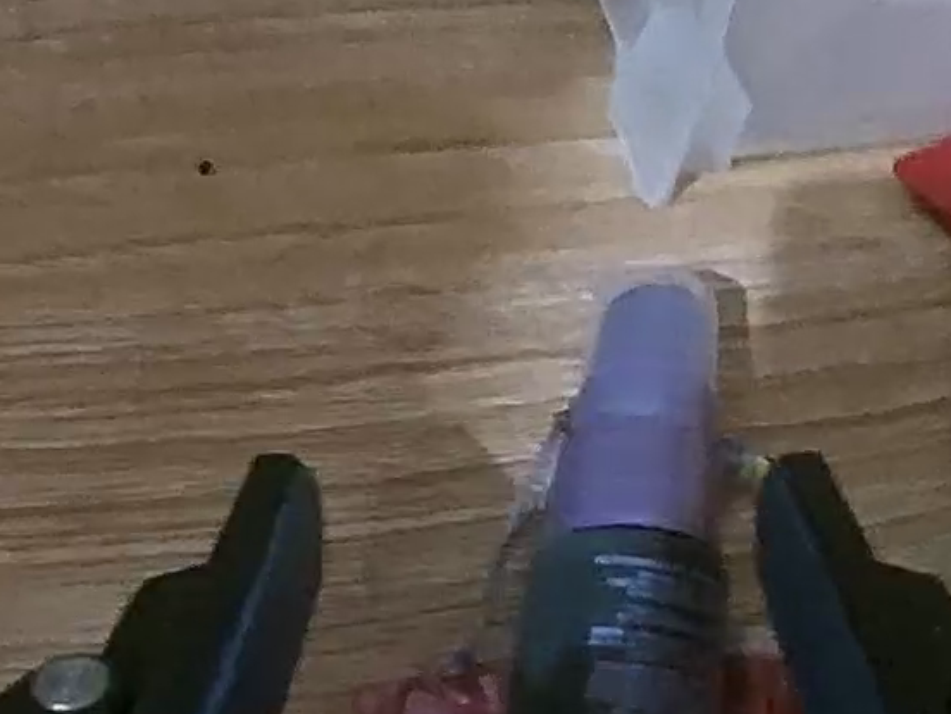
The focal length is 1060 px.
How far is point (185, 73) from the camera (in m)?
0.195
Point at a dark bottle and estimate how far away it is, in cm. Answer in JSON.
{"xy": [614, 706], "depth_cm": 10.6}
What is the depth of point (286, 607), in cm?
9.5
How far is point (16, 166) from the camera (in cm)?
17.6
